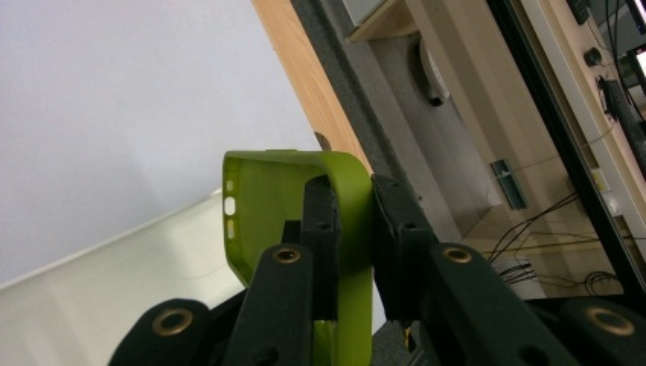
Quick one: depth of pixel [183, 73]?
37.0 centimetres
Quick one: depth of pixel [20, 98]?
27.6 centimetres
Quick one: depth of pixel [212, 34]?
40.7 centimetres
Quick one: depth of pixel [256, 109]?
41.5 centimetres
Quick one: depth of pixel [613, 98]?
112.0 centimetres
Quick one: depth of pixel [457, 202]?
181.4 centimetres
